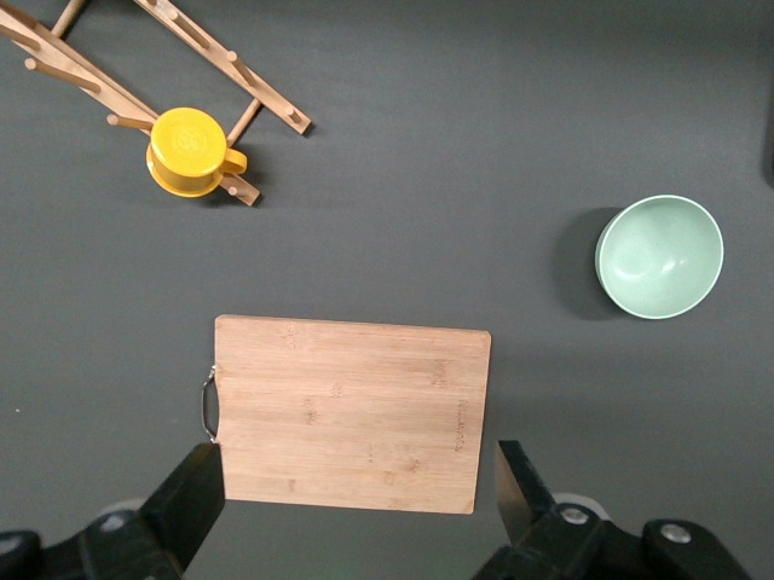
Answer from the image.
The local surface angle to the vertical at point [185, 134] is 63 degrees.
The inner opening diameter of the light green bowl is 4.8 inches.
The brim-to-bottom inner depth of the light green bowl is 1.9 inches.
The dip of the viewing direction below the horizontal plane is 82 degrees.
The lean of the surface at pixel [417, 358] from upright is 89 degrees.
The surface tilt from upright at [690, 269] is 32 degrees.
